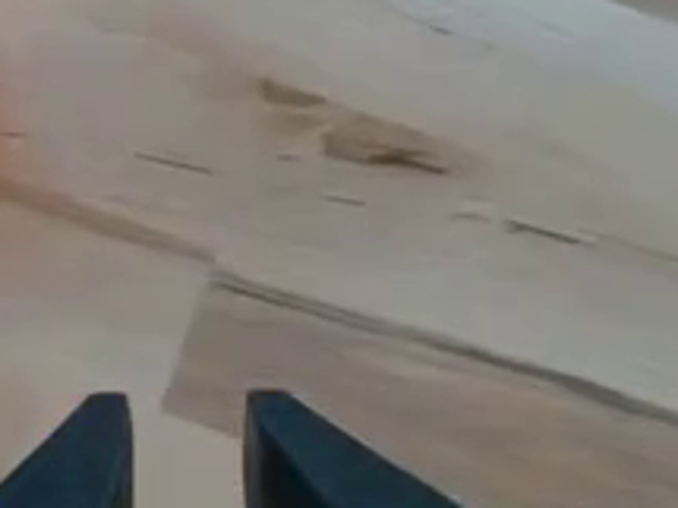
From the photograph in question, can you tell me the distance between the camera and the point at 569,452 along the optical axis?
28.0 cm

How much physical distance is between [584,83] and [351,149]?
58mm

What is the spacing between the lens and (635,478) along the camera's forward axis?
284 millimetres

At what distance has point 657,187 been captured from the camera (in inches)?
10.78

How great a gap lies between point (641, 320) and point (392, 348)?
2.43 inches

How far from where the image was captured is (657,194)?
27.4 cm

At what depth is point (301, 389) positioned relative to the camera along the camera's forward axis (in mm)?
266

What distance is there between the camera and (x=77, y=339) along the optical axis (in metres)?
0.255

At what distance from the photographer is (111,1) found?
24.5 centimetres

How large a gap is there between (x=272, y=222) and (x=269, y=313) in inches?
0.91

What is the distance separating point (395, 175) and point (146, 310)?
0.070 meters

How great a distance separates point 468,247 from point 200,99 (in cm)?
7.6

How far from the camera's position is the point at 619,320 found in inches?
10.90

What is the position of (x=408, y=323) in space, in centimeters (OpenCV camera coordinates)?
(1.6, 1.7, 26.8)

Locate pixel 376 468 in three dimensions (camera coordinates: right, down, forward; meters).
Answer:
(0.003, 0.018, 0.089)

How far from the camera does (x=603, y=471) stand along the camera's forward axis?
0.282 meters

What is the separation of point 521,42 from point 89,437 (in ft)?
0.650

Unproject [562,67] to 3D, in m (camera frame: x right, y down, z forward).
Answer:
(0.052, -0.045, 0.266)
